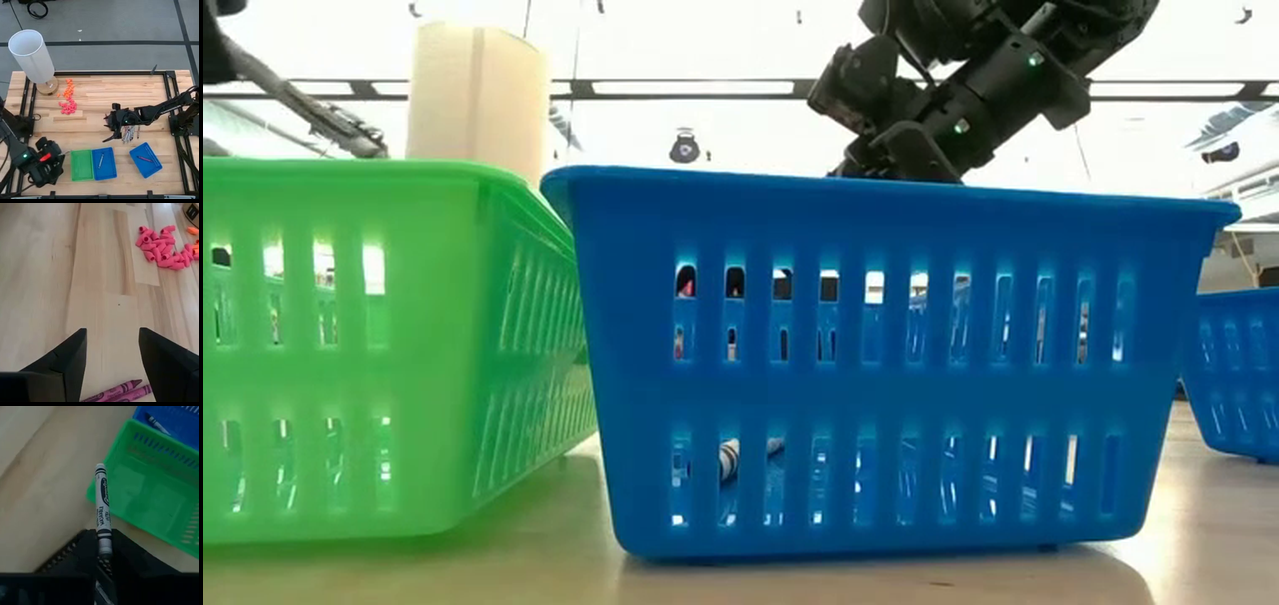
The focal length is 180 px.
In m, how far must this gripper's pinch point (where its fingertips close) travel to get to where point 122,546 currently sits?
0.029

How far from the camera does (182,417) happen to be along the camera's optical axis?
0.293 metres

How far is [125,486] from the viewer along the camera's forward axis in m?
0.260

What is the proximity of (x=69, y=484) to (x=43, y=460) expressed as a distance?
0.171 ft

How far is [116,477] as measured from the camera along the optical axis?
0.260 m

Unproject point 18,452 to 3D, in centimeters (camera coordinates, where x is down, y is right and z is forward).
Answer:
(-7.7, -11.8, 25.0)

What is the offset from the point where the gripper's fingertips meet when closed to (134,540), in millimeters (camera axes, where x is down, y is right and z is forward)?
(28, 45, 137)

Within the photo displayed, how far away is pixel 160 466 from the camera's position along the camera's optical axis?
0.255 metres

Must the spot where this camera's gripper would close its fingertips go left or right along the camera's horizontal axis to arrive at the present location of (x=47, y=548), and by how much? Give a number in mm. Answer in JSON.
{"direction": "left", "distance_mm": 70}

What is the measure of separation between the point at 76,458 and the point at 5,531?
0.463ft

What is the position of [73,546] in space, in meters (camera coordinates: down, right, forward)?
(0.044, -0.028, 0.190)

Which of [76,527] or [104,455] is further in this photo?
[104,455]

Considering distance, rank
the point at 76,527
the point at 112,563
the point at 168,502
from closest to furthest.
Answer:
1. the point at 112,563
2. the point at 76,527
3. the point at 168,502

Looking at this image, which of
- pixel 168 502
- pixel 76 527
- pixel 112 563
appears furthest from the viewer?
pixel 168 502

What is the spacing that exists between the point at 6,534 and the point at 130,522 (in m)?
0.160

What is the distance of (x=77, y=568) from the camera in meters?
0.060

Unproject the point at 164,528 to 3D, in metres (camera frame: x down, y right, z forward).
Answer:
(0.032, 0.089, 0.254)

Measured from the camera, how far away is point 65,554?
0.189m

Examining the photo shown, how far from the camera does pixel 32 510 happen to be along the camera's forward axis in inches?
9.34

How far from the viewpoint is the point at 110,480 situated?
0.259 meters

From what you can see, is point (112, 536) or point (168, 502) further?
point (168, 502)

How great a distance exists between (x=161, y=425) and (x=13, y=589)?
302 mm

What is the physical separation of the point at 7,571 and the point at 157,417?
1.028 ft

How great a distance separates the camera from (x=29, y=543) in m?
0.228

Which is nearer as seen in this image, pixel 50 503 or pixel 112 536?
pixel 112 536

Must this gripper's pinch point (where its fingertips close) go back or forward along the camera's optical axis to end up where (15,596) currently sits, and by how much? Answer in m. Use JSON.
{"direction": "back", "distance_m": 0.076}

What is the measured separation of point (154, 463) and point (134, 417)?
71mm
